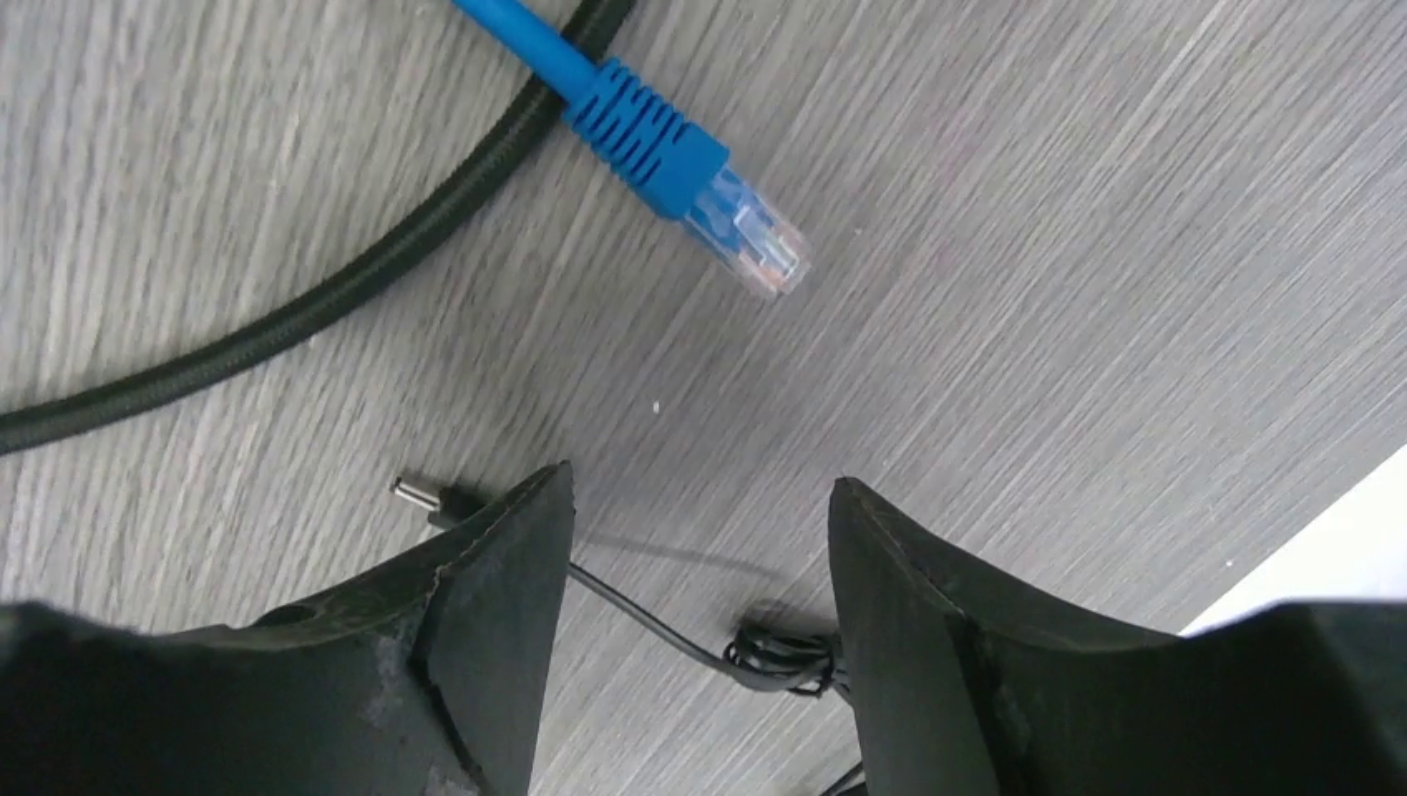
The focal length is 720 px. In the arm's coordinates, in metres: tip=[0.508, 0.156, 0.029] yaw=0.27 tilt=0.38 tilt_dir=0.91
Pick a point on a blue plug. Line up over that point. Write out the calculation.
Blue plug: pixel (689, 166)
Spot straight below the gripper: (676, 444)
Offset right in the image ~ -0.001 m
Offset up in the image ~ 0.068 m
Image right, in the arm's axes = (cos(yaw), sin(yaw)) = (cos(0.27), sin(0.27)) = (0.964, 0.267)
Image up, in the arm's axes = (-sin(yaw), cos(yaw)) = (-0.267, 0.964)
Move = offset right * image right + offset up * image up = -0.001 * (0.964, 0.267) + 0.068 * (-0.267, 0.964) = (-0.019, 0.065) m
Target = tip + move = (0.508, 0.156) + (-0.019, 0.065) = (0.489, 0.221) m
Distance to move = sqrt((-0.019)**2 + 0.065**2) = 0.068 m
Already lined up (within 0.02 m)? 0.068 >= 0.02, so no
